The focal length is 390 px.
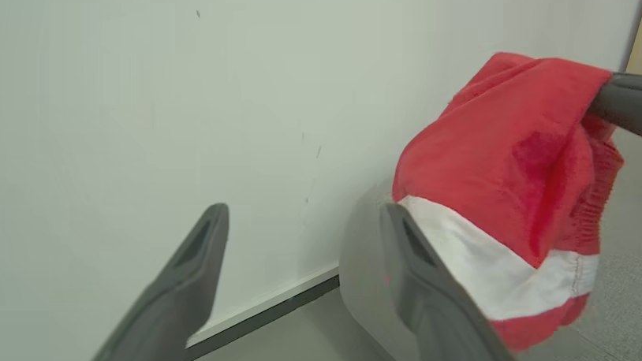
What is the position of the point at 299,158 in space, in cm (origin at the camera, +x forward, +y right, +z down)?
(68.2, -3.8, -4.0)

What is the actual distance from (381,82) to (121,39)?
17.86 inches

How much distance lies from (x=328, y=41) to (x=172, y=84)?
0.870 ft

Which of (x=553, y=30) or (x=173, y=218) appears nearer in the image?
(x=173, y=218)

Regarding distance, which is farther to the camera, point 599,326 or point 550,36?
point 550,36

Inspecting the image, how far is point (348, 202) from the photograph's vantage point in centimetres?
80.1

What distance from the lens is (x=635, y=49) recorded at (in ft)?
3.974

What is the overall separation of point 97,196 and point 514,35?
0.948 meters

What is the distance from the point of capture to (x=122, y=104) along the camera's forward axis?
481 mm

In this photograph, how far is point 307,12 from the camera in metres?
0.593

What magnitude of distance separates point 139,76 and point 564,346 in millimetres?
578

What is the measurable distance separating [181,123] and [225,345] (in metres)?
0.436

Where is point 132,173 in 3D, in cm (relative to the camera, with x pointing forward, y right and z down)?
(51.8, -26.3, -1.0)

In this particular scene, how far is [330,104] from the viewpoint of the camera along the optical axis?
0.682 meters

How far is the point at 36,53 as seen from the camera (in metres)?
0.409

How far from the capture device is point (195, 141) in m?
0.556

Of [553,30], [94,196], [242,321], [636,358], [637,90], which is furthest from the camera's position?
[553,30]

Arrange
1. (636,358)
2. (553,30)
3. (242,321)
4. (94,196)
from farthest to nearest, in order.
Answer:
(553,30) → (242,321) → (94,196) → (636,358)

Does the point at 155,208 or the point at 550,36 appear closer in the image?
the point at 155,208

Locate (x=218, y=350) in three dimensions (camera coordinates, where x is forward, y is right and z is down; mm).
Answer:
(696, -193, 324)

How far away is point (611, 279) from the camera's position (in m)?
0.408

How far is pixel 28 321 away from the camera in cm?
49.4

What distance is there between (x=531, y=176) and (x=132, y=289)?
58.1 cm
